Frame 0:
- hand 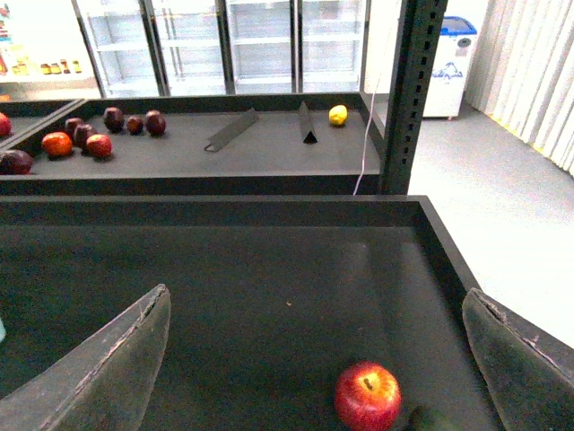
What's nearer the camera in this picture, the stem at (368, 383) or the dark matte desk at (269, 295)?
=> stem
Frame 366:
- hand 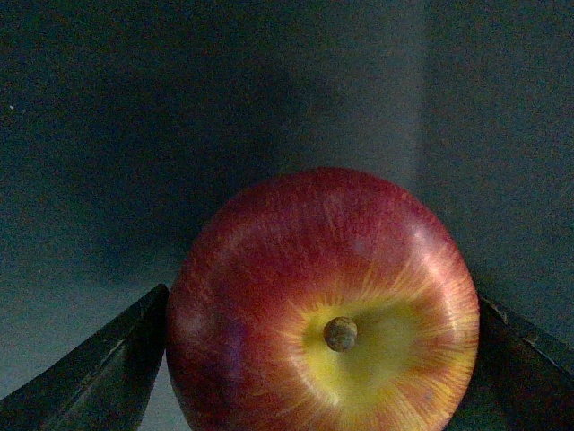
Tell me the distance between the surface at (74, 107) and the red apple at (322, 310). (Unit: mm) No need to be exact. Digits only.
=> 109
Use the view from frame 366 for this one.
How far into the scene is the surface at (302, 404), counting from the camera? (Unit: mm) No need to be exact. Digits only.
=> 70
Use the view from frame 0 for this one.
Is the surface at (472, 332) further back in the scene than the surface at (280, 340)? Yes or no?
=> No
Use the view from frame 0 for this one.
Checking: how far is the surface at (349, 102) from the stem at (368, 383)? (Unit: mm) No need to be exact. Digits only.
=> 1255
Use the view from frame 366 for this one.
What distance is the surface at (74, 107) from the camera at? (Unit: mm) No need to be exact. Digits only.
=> 121
